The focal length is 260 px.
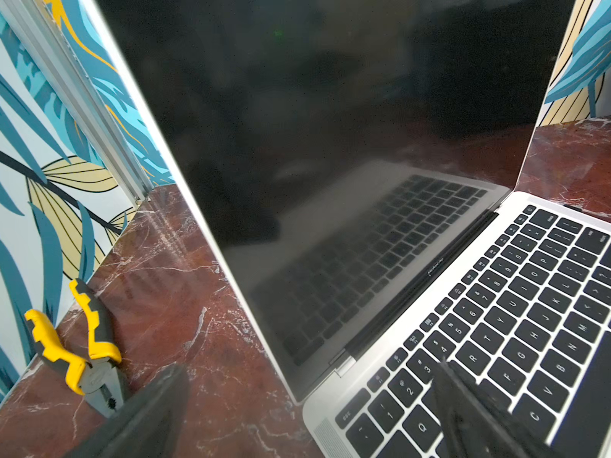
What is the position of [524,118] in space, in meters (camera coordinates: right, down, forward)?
(0.186, -0.088, 0.214)

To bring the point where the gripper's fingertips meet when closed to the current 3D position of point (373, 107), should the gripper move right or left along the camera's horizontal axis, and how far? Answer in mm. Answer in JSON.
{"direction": "right", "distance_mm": 27}

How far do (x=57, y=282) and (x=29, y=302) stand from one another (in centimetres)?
3.5

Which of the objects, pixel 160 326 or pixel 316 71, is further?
pixel 160 326

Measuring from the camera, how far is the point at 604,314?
17.7 centimetres

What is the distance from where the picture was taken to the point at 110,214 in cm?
42.2

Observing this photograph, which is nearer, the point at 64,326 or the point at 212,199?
the point at 212,199

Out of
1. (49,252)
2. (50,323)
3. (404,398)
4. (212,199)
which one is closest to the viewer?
(212,199)

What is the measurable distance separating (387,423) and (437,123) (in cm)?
16.8

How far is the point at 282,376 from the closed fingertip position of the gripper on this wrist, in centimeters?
5.8

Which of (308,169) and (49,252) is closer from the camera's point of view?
(308,169)

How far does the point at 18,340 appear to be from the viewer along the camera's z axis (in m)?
0.28

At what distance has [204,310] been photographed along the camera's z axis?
0.801 ft

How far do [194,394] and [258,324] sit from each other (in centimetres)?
12.5

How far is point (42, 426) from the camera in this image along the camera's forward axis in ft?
0.63

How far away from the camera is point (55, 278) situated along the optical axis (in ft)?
1.07

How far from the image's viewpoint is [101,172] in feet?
1.35

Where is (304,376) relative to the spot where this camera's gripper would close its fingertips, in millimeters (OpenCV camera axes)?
(-2, 36, 64)

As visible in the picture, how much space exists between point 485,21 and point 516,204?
20.1cm

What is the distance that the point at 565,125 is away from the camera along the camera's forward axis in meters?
0.38

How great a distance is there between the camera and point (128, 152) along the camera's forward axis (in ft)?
1.43

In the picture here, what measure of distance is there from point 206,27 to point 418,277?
0.21 metres

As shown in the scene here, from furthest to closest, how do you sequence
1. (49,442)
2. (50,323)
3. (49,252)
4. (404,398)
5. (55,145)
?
(55,145), (49,252), (50,323), (49,442), (404,398)

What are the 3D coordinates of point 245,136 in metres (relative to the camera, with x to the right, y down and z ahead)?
(-0.019, -0.027, 0.081)

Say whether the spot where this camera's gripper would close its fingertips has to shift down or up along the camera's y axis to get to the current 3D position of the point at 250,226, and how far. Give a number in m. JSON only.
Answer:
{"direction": "up", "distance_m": 0.051}

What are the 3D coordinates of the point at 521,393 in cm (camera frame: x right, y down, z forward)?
(13.1, 9.4, 15.4)

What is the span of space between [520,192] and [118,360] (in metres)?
0.42
